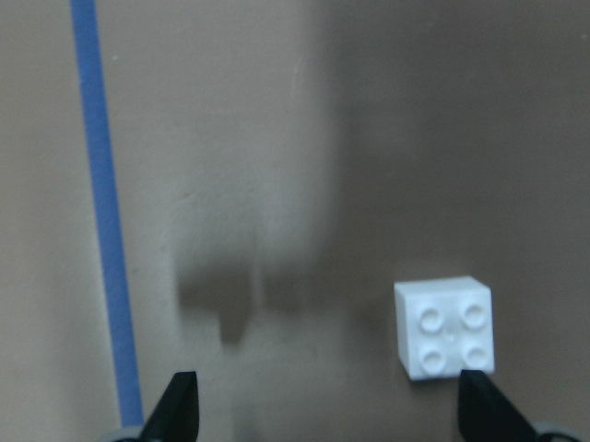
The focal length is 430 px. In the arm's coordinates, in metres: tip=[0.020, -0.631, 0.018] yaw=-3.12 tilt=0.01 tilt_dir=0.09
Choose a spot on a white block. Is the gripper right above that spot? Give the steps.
White block: at (445, 327)
Where the gripper would land: (326, 348)
Error right in the picture ≈ 0.045 m
Error up in the picture ≈ 0.016 m
Picture right, in the arm's axes = (cos(yaw), sin(yaw)) = (cos(-3.12), sin(-3.12)) = (-1.000, -0.022)
Picture up, in the arm's axes = (-sin(yaw), cos(yaw)) = (0.022, -1.000)
Move = error right * picture right + error up * picture up = 0.045 * (-1.000, -0.022) + 0.016 * (0.022, -1.000) = (-0.045, -0.017) m
Goal = tip + move = (0.020, -0.631) + (-0.045, -0.017) = (-0.025, -0.648) m
Distance to move = sqrt((-0.045)^2 + (-0.017)^2) = 0.048 m
Lined up (within 0.02 m)? 0.048 >= 0.02, so no
